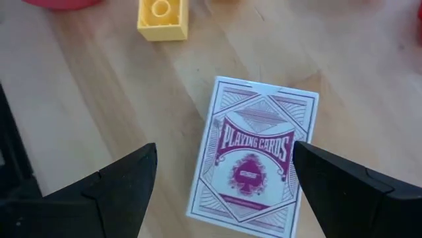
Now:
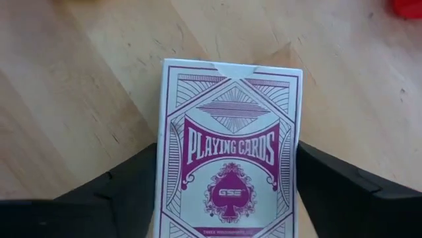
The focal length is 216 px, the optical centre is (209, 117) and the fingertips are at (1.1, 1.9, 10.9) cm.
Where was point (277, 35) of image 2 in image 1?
[310, 64]
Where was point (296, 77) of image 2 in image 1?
[312, 98]
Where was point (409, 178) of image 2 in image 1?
out of view
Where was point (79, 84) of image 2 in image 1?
[164, 96]
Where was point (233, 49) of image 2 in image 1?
[272, 74]
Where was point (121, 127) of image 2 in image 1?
[187, 126]
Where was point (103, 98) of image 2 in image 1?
[178, 106]
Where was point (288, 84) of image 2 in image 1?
[305, 102]
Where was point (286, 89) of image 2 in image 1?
[303, 106]
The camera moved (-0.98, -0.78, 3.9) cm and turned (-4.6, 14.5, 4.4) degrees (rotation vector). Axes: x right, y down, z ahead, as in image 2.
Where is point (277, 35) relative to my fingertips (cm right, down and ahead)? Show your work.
In image 1: (310, 64)
Lens distortion: small
Corrected for the turn = (310, 64) rotated by (4.6, -14.5, -4.4) degrees = (246, 45)
Disparity in x = 246 - 277 = -31 px
Pixels from centre = 246 - 209 = 37 px
Depth = (focal length * move right - pixels from centre * move ahead) / disparity = (216 * (-0.98) - 37 * 3.9) / (-31) = (-211.68 - 144.3) / (-31) = -355.98 / (-31) = 11.5 cm
Right of the camera = (x - centre x) * depth / focal length = (277 - 209) * 11.5 / 216 = 3.6 cm
Down from the camera = (y - centre y) * depth / focal length = (35 - 117) * 11.5 / 216 = -4.4 cm
From the fingertips = (right, down, depth) - fingertips = (3.6, -4.4, 11.5) - (1.1, 1.9, 10.9) = (2.5, -6.3, 0.6) cm
Between the fingers? no
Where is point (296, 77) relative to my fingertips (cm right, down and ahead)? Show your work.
In image 1: (312, 98)
Lens distortion: small
Corrected for the turn = (312, 98) rotated by (4.6, -14.5, -4.4) degrees = (250, 77)
Disparity in x = 250 - 296 = -46 px
Pixels from centre = 250 - 209 = 41 px
Depth = (focal length * move right - pixels from centre * move ahead) / disparity = (216 * (-0.98) - 41 * 3.9) / (-46) = (-211.68 - 159.9) / (-46) = -371.58 / (-46) = 8.1 cm
Right of the camera = (x - centre x) * depth / focal length = (296 - 209) * 8.1 / 216 = 3.3 cm
Down from the camera = (y - centre y) * depth / focal length = (77 - 117) * 8.1 / 216 = -1.5 cm
From the fingertips = (right, down, depth) - fingertips = (3.3, -1.5, 8.1) - (1.1, 1.9, 10.9) = (2.2, -3.4, -2.8) cm
Between the fingers? no
